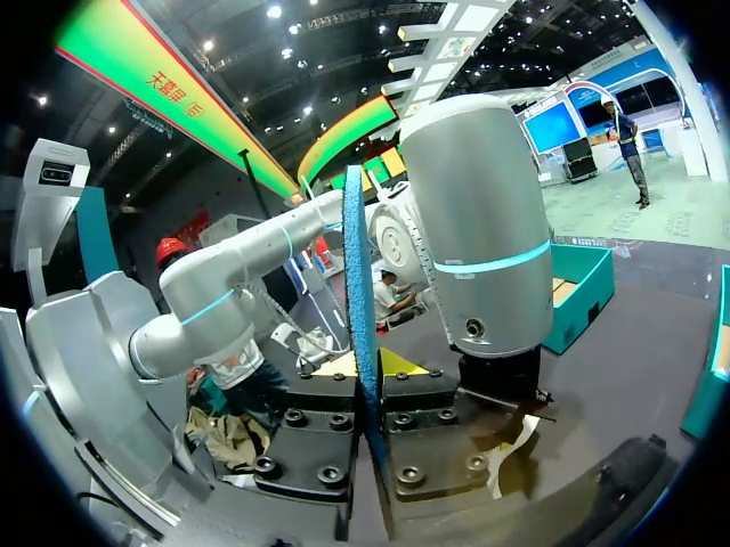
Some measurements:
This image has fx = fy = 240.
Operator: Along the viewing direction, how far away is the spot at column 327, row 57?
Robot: 442 cm
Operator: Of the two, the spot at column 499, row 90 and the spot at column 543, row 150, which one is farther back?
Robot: the spot at column 499, row 90
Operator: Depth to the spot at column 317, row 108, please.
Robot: 625 cm
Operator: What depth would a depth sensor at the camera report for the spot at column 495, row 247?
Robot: 13 cm
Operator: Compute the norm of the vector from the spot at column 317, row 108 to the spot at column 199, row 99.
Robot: 370 cm
